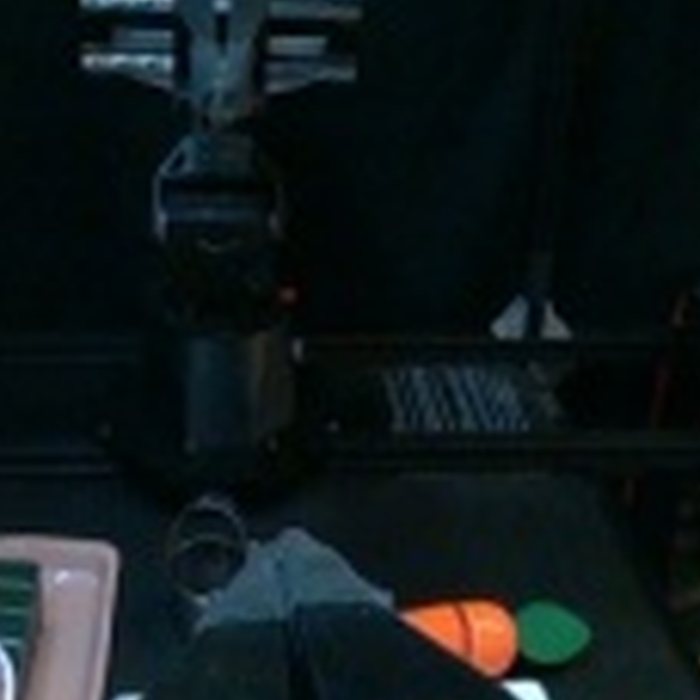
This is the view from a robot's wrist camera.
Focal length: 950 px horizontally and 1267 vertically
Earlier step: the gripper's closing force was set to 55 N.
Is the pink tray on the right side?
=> No, the pink tray is on the left side.
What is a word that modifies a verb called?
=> A word that modifies a verb is called an adverb.
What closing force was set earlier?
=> The closing force was set to 55 N.
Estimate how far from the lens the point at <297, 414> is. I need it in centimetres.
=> I'd say 77.5 centimeters.
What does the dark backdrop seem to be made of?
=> Dark fabric
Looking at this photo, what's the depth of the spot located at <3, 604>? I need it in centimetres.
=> Roughly 57.8 centimeters.
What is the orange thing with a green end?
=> A toy carrot
